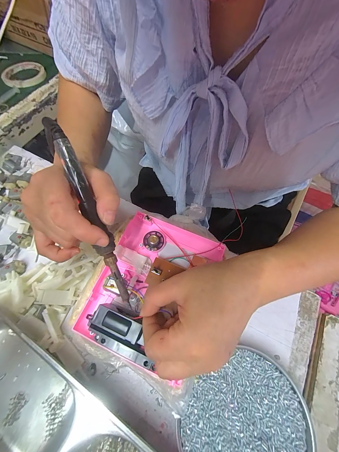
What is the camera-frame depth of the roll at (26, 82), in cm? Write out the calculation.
Edge pixels: (1, 79), (45, 70)
Actual span across the line of sight ≈ 11.3 cm
Apparent span = √((45 - 1)² + (79 - 70)²) = 45 px
Focal length ≈ 190 px
Depth = focal length × actual span / apparent span = 190 × 11.3 / 45 = 47.7 cm
